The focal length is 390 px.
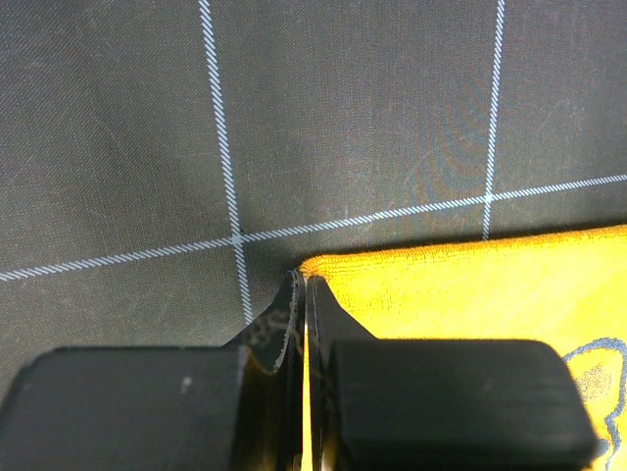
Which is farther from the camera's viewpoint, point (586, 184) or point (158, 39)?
point (586, 184)

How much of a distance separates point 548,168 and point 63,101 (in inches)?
7.46

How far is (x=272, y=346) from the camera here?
3.12 inches

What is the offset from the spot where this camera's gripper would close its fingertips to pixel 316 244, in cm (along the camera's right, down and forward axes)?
(0.4, -1.5, 0.2)

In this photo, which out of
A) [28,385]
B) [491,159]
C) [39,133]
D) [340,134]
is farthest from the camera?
[491,159]

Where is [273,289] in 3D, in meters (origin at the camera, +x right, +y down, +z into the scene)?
(-0.016, 0.021, 0.152)

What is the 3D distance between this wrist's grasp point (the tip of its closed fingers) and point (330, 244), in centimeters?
1.9

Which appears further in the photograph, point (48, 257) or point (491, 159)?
point (491, 159)

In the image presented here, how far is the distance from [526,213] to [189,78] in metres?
0.152

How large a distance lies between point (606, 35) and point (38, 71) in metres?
0.212

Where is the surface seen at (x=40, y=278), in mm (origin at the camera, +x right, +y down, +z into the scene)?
(-92, 14, 127)

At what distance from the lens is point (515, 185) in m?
0.169

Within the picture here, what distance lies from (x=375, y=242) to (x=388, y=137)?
0.042 metres

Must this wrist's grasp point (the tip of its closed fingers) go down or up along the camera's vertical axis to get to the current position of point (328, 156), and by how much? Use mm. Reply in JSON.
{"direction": "up", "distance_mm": 48}

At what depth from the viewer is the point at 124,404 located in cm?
3.1

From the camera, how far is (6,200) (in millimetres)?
118

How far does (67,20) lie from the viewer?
110 mm

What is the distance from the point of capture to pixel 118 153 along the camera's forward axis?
123 mm

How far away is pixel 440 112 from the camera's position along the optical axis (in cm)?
14.9

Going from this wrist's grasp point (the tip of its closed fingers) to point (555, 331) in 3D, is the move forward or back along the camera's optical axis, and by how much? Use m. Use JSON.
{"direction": "forward", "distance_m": 0.040}

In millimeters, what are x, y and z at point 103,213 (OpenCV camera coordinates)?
(-70, -8, 127)

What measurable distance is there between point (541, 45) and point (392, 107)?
69 mm

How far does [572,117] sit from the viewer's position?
167 mm

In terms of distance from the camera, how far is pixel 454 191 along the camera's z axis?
0.529 feet

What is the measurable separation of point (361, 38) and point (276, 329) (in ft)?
0.339

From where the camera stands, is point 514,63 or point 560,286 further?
point 560,286

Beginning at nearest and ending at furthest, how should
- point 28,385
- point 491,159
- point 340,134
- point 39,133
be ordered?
point 28,385 → point 39,133 → point 340,134 → point 491,159
